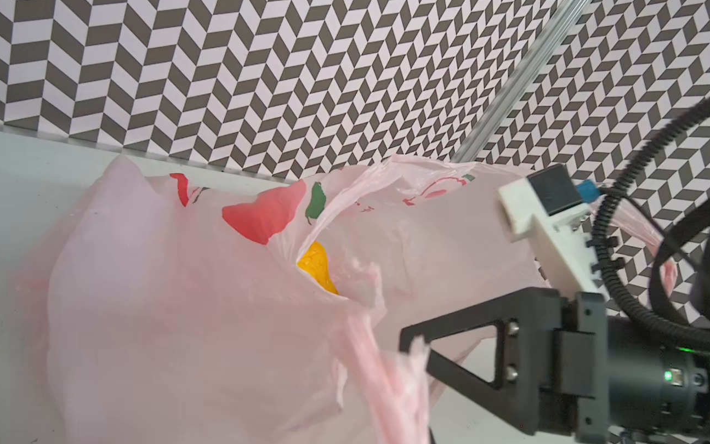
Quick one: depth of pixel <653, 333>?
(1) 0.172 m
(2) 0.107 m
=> 1
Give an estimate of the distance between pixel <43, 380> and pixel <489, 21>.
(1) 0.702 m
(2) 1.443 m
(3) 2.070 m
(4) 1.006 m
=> 1
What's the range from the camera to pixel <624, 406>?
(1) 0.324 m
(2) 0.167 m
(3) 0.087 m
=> 2
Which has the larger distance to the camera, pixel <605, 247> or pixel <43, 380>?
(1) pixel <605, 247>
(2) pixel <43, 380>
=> 2
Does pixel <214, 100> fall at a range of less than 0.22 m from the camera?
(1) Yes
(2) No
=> 2
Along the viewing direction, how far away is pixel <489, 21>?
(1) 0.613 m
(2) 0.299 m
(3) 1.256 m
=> 1
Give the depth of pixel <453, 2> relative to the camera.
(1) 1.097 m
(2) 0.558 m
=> 2
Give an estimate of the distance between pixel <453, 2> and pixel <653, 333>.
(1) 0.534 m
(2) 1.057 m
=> 1
